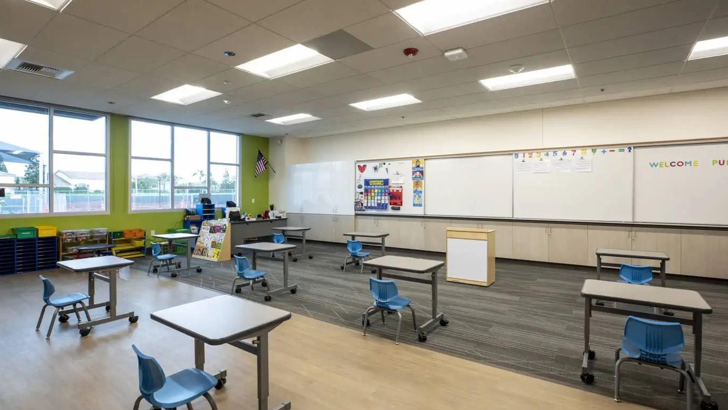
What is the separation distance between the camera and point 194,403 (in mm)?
2673

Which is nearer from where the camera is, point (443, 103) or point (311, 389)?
point (311, 389)

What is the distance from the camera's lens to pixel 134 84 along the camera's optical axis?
19.8ft

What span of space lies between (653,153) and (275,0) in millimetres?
7295

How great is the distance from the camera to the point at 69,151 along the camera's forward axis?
7770mm

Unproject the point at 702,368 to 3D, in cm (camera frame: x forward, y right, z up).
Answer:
(320, 303, -146)

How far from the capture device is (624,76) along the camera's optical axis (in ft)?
18.4

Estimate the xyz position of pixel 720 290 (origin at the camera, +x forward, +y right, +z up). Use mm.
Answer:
(5787, 5786, -1386)

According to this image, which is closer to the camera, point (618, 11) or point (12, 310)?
point (618, 11)

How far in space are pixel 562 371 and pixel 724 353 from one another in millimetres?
1811

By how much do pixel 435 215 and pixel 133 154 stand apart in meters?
7.64

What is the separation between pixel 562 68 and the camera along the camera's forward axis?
5492mm

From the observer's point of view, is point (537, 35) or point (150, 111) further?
point (150, 111)

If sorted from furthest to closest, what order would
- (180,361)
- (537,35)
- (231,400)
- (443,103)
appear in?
(443,103)
(537,35)
(180,361)
(231,400)

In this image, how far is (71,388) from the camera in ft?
9.31

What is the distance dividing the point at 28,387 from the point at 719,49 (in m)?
8.41

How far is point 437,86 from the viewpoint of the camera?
6.17 m

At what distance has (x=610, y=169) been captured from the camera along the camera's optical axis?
716 cm

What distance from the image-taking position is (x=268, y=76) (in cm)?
569

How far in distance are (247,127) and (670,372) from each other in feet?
32.2

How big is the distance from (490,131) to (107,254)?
30.2ft

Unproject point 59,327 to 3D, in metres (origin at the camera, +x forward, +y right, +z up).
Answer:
(4.15, -3.56, -1.43)

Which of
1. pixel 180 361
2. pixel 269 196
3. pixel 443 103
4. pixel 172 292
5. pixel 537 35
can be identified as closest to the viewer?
pixel 180 361
